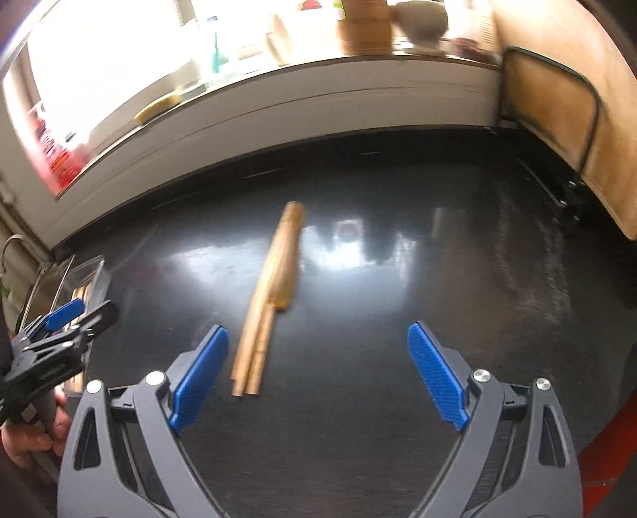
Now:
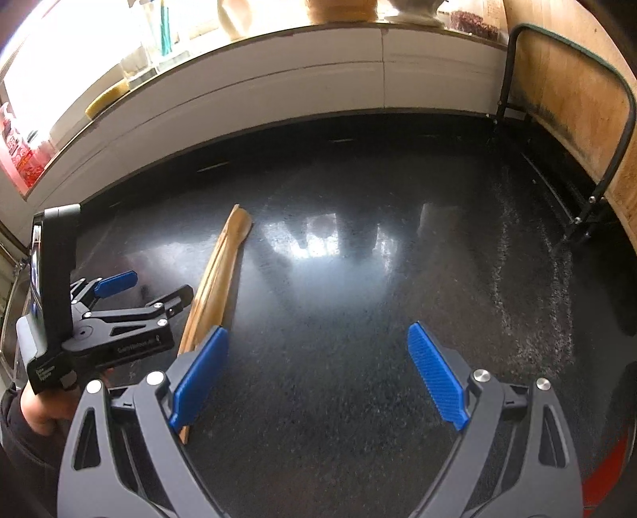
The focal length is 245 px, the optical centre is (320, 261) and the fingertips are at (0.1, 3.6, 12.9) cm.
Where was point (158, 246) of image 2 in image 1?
[193, 249]
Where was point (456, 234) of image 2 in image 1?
[465, 235]
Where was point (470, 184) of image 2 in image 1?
[475, 189]
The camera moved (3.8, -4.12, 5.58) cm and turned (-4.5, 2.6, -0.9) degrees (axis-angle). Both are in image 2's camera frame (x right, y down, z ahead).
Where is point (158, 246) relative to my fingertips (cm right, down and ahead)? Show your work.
Same point in image 1: (193, 249)
Lens distortion: too large to triangulate
Estimated depth: about 26.1 cm
Right of the camera: about -20.6 cm
Down from the camera: about -2.0 cm
Offset = (right, down, depth) - fingertips = (-20.6, -2.0, 26.1) - (0.1, 3.6, 12.9) = (-20.7, -5.6, 13.2) cm
Between the fingers? no
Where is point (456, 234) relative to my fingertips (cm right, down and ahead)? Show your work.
Same point in image 1: (465, 235)
Lens distortion: too large to triangulate
Estimated depth: about 21.5 cm
Right of the camera: about 13.4 cm
Down from the camera: about -2.7 cm
Offset = (right, down, depth) - fingertips = (13.4, -2.7, 21.5) - (0.1, 3.6, 12.9) = (13.3, -6.3, 8.6) cm
Between the fingers? no
